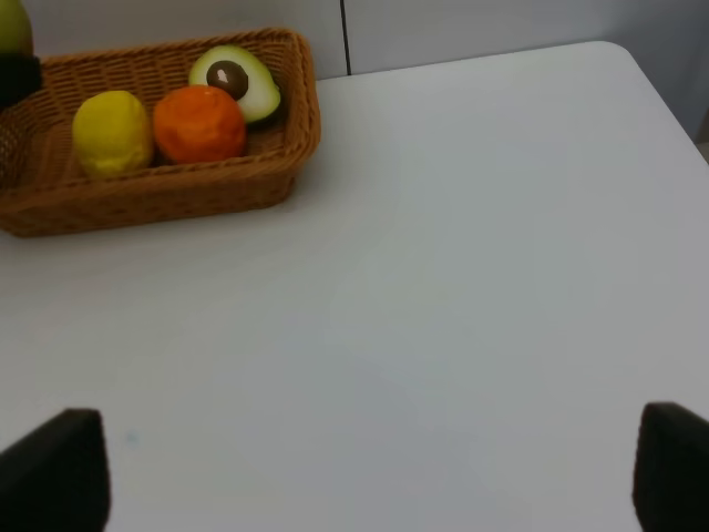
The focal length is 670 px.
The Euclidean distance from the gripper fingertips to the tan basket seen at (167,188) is 40 cm.
